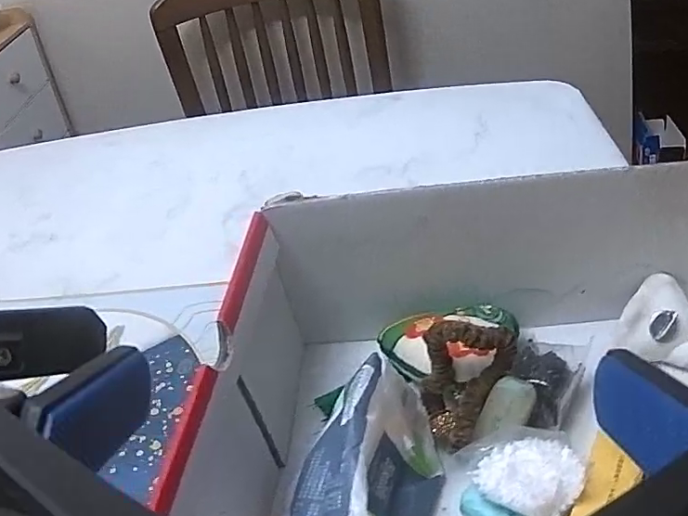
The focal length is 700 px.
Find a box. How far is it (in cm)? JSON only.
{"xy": [553, 249], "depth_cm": 39.0}
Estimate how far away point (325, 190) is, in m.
0.605
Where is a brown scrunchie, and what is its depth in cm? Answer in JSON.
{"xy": [455, 404], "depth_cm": 35.0}
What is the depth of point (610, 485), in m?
0.284
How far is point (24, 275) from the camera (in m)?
0.574
